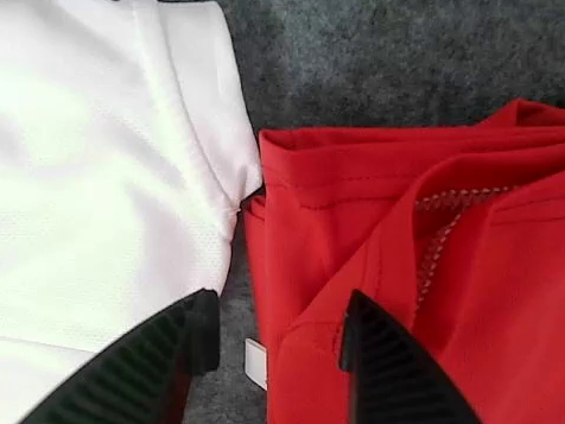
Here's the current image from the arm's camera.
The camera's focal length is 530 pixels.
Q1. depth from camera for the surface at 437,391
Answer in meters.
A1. Depth: 0.096 m.

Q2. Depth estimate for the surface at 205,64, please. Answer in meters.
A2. It's about 0.167 m away.

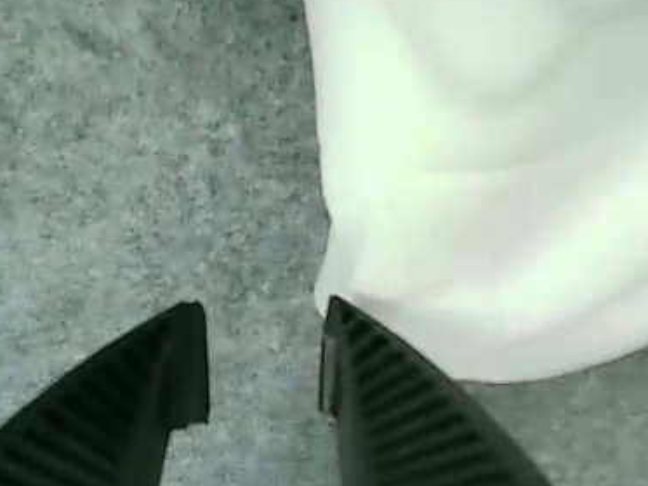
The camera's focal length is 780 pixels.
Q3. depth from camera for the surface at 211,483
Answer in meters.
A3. Depth: 0.225 m.

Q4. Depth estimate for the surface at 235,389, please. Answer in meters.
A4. It's about 0.203 m away.

